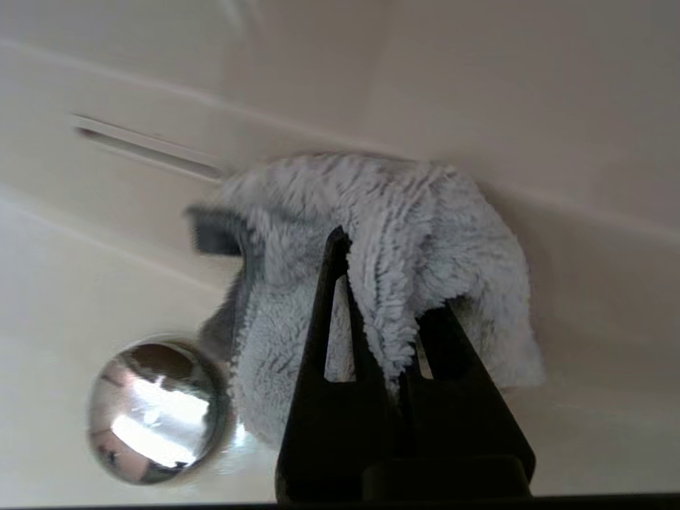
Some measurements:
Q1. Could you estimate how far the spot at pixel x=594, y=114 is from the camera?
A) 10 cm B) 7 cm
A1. A

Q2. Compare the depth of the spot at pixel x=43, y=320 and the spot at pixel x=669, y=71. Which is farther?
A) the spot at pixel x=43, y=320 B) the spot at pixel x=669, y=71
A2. A

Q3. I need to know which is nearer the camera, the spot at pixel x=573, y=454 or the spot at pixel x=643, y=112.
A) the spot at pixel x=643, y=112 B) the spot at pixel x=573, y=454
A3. A

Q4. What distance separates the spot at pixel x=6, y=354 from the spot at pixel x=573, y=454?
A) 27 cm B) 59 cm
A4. A

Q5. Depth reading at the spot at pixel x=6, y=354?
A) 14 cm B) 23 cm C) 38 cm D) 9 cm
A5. B

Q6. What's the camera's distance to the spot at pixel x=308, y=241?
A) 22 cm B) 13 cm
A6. B

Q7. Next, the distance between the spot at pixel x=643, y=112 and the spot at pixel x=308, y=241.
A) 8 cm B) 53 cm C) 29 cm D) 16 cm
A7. A

